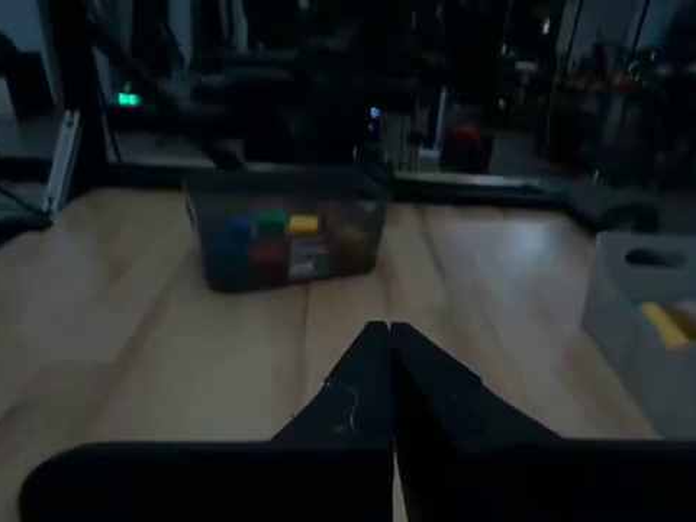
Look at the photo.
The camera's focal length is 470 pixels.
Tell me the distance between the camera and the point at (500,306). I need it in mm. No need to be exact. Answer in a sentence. It's about 455 millimeters away.
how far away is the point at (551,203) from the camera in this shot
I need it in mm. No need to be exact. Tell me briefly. 735 millimeters from the camera.
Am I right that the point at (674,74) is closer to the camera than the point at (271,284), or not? no
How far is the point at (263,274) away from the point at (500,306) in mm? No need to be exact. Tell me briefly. Just about 231 millimeters.
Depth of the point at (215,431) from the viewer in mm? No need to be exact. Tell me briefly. About 289 millimeters.
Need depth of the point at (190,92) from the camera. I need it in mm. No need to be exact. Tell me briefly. Around 1095 millimeters.
